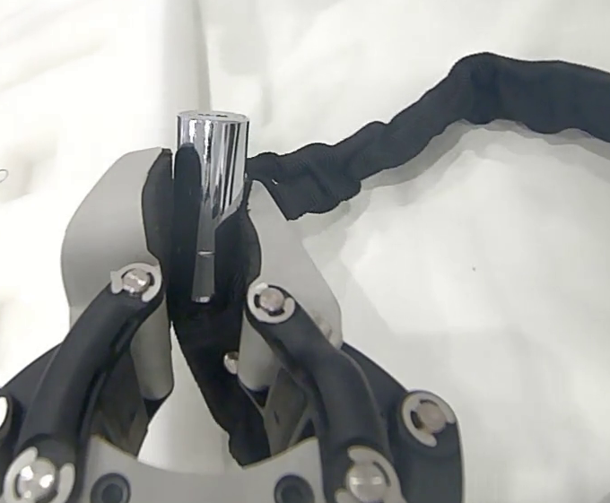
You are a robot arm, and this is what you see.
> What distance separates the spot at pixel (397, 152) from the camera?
7.5 inches
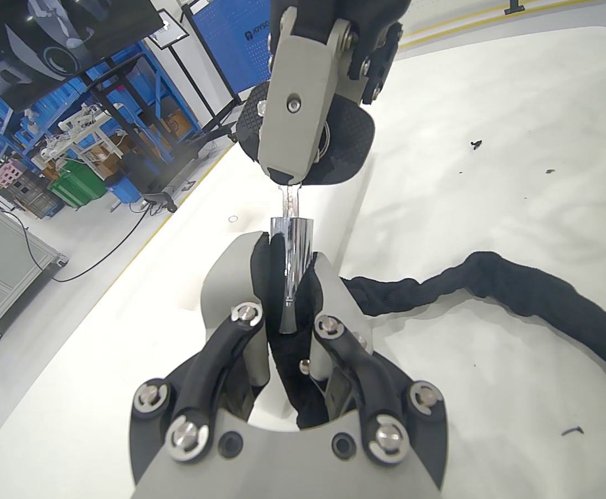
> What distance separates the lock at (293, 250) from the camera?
4.5 inches
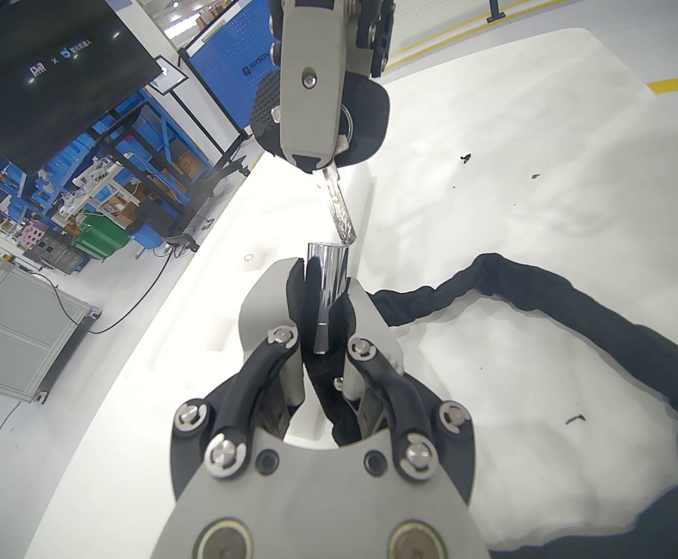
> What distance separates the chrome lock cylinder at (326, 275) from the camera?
4.6 inches
